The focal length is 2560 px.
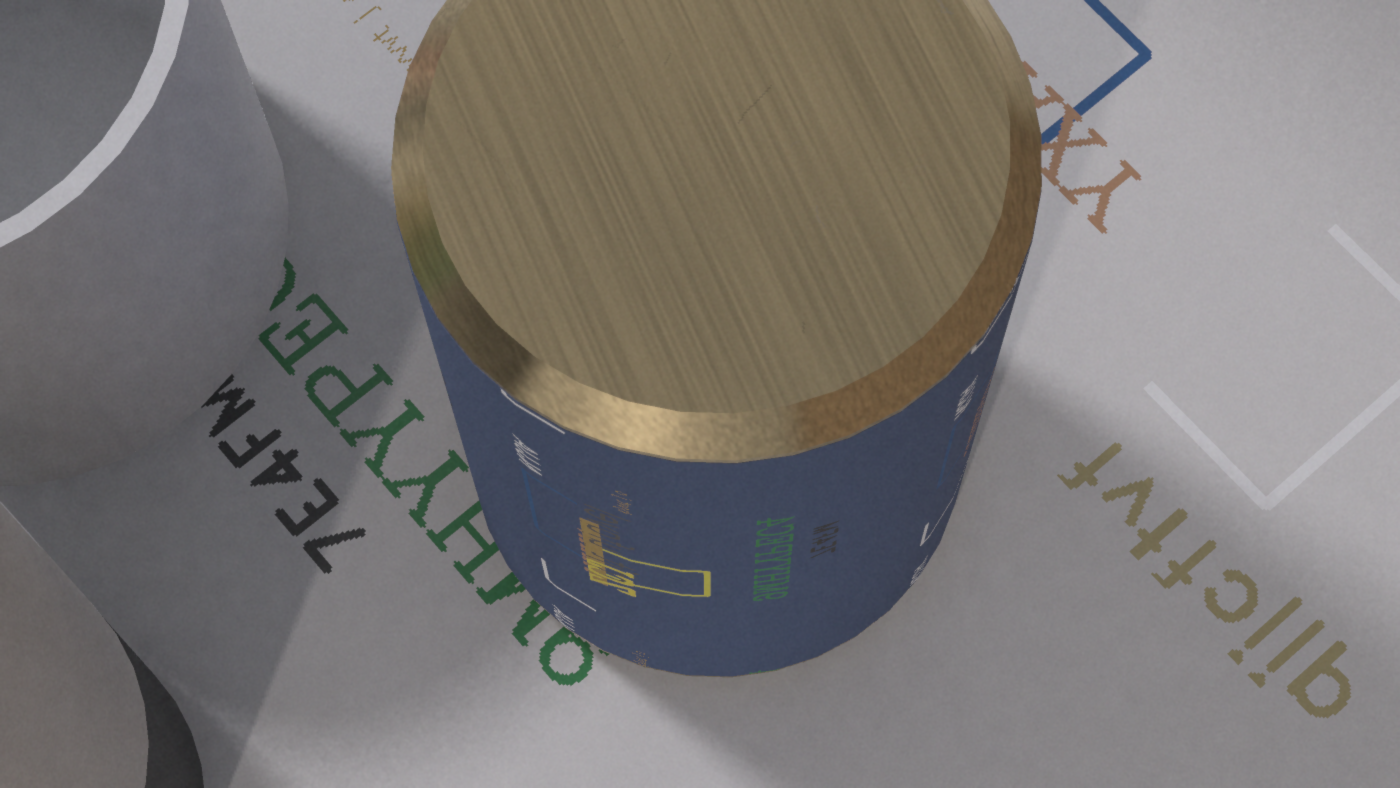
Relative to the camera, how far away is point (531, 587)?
371 mm

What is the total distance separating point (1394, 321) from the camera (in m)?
0.397

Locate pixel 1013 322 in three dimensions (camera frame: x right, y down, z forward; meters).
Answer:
(0.049, -0.011, 0.397)

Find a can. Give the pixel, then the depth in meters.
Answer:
(717, 299), 0.281 meters

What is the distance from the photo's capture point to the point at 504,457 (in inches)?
12.25

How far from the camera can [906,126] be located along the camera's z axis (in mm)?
287

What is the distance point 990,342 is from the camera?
293 mm

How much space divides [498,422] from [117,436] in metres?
0.106

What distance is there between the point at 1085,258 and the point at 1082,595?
5.5 centimetres

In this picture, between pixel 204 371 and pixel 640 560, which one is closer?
pixel 640 560

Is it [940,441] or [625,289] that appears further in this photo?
[940,441]

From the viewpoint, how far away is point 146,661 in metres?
0.380

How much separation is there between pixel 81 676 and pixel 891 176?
111 mm

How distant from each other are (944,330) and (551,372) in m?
0.043

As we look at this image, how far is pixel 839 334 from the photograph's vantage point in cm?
27.9

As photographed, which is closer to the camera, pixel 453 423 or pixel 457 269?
pixel 457 269

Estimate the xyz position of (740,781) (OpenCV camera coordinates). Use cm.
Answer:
(0.6, 5.7, 37.3)

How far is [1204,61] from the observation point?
1.352 ft
